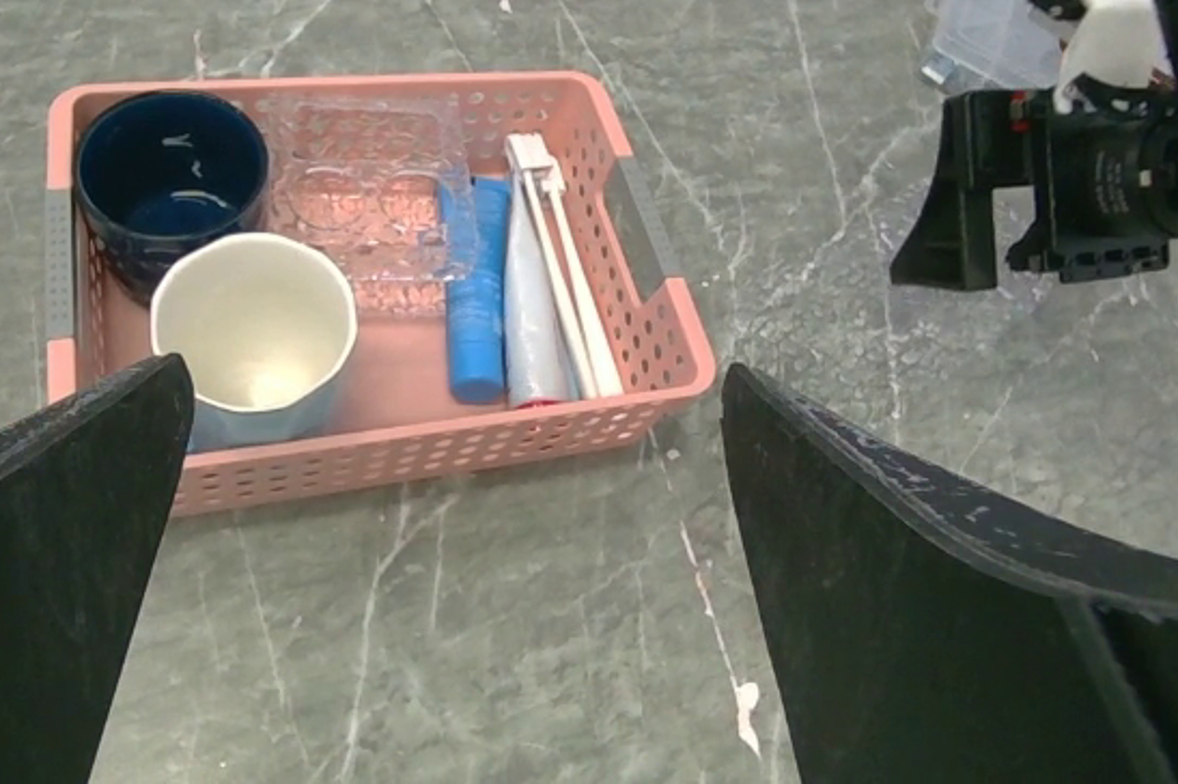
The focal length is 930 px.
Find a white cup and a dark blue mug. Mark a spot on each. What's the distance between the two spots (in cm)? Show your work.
White cup: pixel (253, 334), depth ≈ 40.3 cm
Dark blue mug: pixel (173, 169), depth ≈ 48.3 cm
Gap in the image plane ≈ 10.2 cm
Depth gap = 48.3 - 40.3 = 8.0 cm
Straight-line distance = √(gap in the image plane² + depth gap²) = √(10.2² + 8.0²) = 13.0 cm
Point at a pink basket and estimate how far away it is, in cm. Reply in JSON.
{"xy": [412, 444], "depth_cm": 41.2}
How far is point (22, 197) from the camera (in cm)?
51.5
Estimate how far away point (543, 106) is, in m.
0.549
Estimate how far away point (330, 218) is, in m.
0.546
